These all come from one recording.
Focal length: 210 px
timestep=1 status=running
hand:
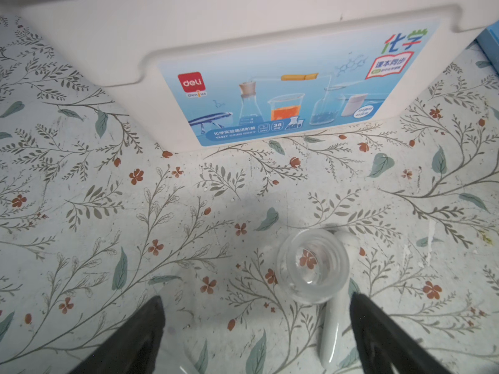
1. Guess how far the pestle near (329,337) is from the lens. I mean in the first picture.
6.3 inches, roughly.
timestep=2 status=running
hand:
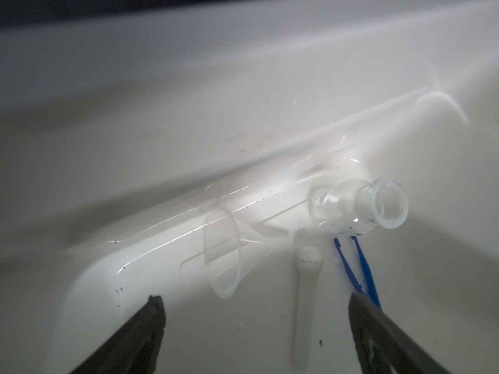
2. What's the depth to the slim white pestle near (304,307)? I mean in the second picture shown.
7.8 inches.
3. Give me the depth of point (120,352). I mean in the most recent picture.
I'd estimate 2.6 inches.
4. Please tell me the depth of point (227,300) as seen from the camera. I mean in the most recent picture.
Around 7.4 inches.
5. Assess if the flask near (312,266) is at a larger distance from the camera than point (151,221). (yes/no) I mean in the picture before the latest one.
No.
